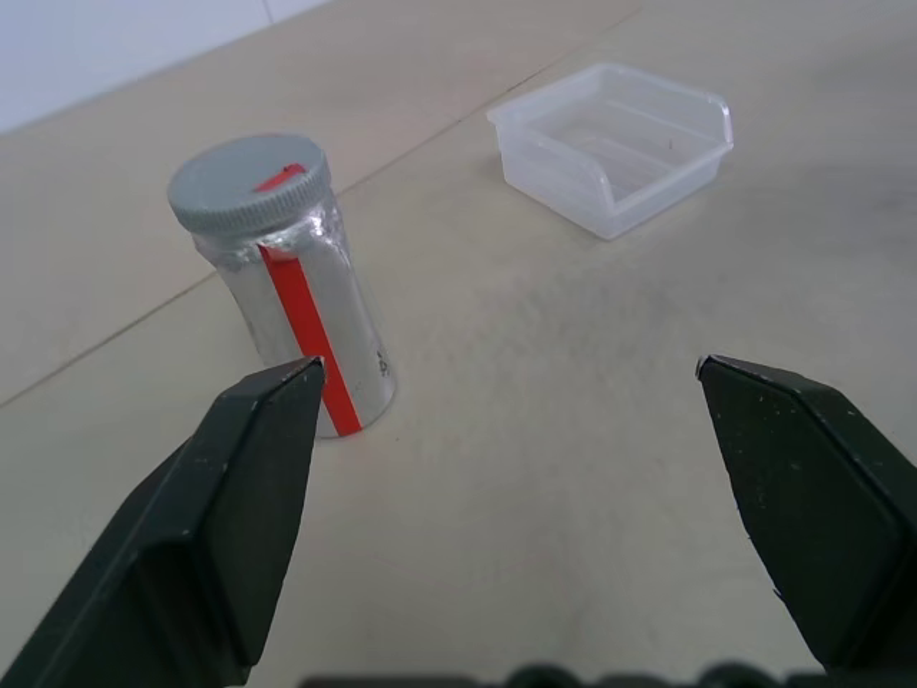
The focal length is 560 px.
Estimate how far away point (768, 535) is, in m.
0.082
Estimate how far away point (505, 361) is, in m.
0.282
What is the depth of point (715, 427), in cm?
9.9
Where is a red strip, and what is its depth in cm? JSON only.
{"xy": [284, 268], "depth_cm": 20.5}
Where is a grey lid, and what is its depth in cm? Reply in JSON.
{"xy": [244, 187], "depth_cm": 19.3}
